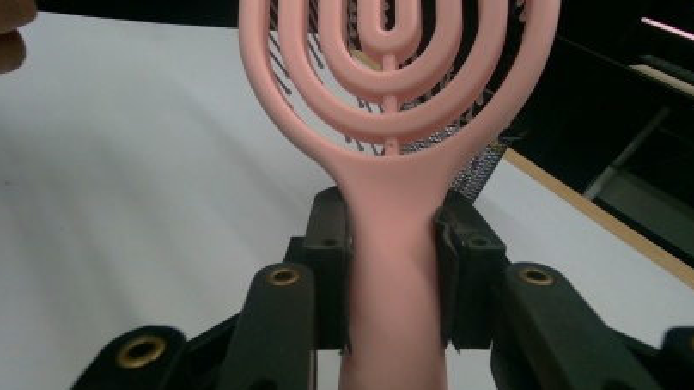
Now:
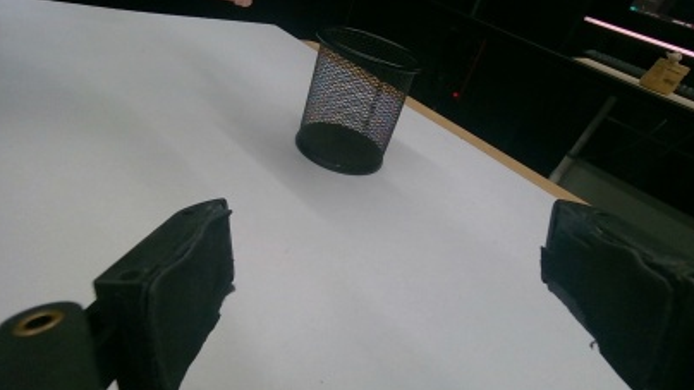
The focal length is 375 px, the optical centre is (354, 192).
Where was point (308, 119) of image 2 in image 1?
hidden
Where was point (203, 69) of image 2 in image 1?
[257, 97]
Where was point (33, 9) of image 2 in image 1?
[80, 28]
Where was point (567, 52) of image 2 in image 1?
[622, 58]
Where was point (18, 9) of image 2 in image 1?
[65, 30]
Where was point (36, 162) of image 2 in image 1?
[94, 244]
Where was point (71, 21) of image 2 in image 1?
[118, 41]
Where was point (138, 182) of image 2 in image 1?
[205, 267]
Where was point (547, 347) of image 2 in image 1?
out of view
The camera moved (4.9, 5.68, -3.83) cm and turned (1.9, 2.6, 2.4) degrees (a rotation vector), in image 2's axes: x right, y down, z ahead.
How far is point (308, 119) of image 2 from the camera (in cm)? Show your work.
Same point in image 1: hidden, so can't triangulate
Depth by eye: about 31.7 cm
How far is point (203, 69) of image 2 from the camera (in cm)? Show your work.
Same point in image 1: (257, 97)
Lens distortion: small
Without the rotation = (257, 97) rotated by (-1.9, -2.6, -2.4) degrees = (236, 113)
Shift in y = 113 - 69 = 44 px
Pixels from centre = 113 - 192 = -79 px
Depth = (focal length * move down - pixels from centre * move ahead) / shift = (375 * 5.68 - (-79) * (-3.83)) / 44 = (2130 - 302.57) / 44 = 1827.43 / 44 = 41.5 cm
